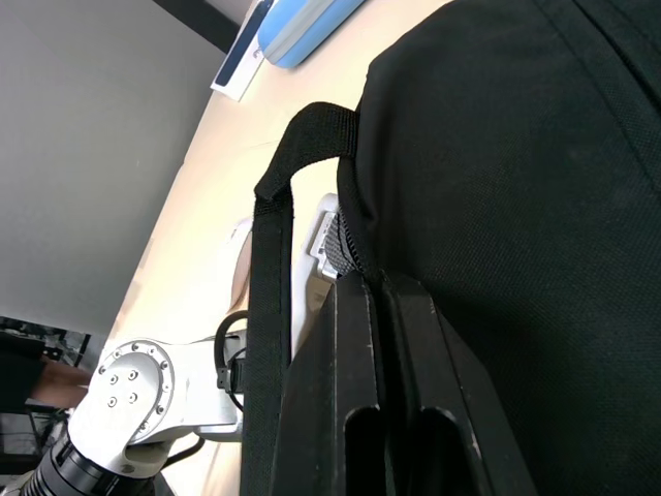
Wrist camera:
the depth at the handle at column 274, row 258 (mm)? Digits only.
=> 122
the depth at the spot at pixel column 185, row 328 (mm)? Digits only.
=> 445
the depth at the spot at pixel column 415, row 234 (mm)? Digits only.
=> 112
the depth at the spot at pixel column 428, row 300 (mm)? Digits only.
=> 77
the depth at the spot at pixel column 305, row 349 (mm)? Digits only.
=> 69
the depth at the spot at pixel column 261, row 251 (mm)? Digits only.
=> 124
